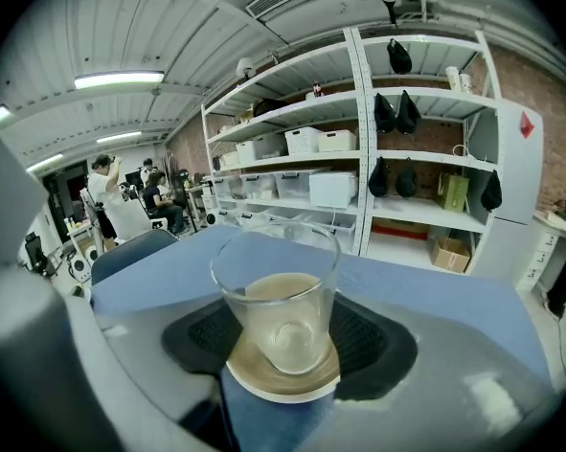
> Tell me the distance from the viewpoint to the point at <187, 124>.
2.91 m
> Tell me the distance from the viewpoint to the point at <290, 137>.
1.12 m
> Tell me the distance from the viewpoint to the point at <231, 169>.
1.64 m
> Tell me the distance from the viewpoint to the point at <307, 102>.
0.88 m
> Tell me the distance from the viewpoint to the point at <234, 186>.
1.70 m
